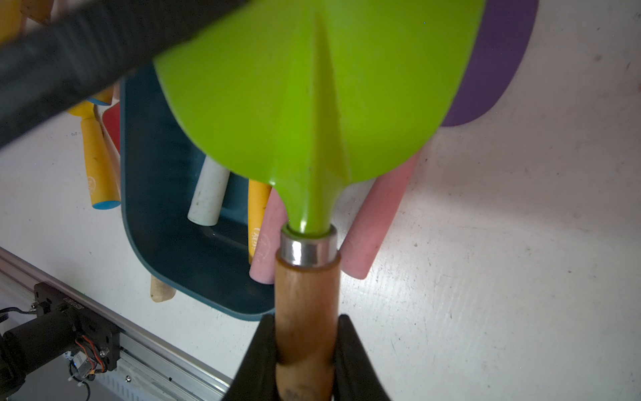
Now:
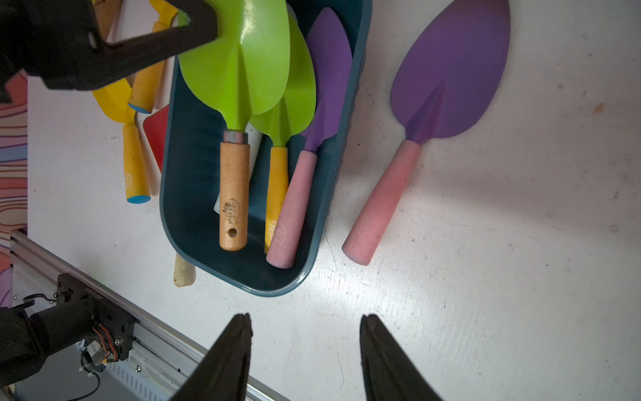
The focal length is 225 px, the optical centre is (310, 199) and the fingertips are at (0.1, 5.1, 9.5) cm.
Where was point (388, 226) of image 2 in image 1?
[387, 232]
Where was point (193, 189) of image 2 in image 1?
[162, 195]
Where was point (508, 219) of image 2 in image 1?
[527, 220]
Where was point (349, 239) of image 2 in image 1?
[343, 249]
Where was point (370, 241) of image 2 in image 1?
[367, 253]
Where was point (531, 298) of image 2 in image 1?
[550, 307]
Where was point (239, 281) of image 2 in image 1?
[217, 303]
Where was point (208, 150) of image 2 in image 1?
[178, 148]
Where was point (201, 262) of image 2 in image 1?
[174, 280]
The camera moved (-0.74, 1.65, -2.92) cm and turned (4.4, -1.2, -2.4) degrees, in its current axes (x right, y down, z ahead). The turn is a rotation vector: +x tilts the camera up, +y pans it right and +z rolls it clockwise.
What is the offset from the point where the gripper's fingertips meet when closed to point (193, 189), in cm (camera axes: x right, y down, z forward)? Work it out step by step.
In image 1: (162, 195)
Lens distortion: small
Without the rotation = (162, 195) rotated by (-4.4, 1.2, 2.4) degrees = (169, 206)
Shift in x = 169 − 193 = -24 px
Pixels from centre = 169 − 310 = -141 px
Depth = (focal length × move right − pixels from centre × move ahead) / shift = (225 × (-0.74) − (-141) × (-2.92)) / (-24) = (-166.5 − 411.72) / (-24) = -578.22 / (-24) = 24.1 cm
Right of the camera = (x − centre x) × depth / focal length = (193 − 310) × 24.1 / 225 = -12.5 cm
Down from the camera = (y − centre y) × depth / focal length = (189 − 199) × 24.1 / 225 = -1.1 cm
From the fingertips = (right, down, depth) − fingertips = (-12.5, -1.1, 24.1) − (0.1, 5.1, 9.5) = (-12.6, -6.2, 14.6) cm
Between the fingers? no
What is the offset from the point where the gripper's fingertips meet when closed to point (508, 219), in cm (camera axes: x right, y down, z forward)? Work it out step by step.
In image 1: (527, 220)
Lens distortion: small
Without the rotation = (527, 220) rotated by (-4.4, 1.2, 2.4) degrees = (537, 248)
Shift in x = 537 − 508 = 29 px
Pixels from centre = 537 − 310 = 227 px
Depth = (focal length × move right − pixels from centre × move ahead) / shift = (225 × (-0.74) − 227 × (-2.92)) / 29 = (-166.5 − (-662.84)) / 29 = 496.34 / 29 = 17.1 cm
Right of the camera ≈ 15.2 cm
Down from the camera ≈ 1.4 cm
From the fingertips = (right, down, depth) − fingertips = (15.2, 1.4, 17.1) − (0.1, 5.1, 9.5) = (15.1, -3.7, 7.6) cm
Between the fingers? no
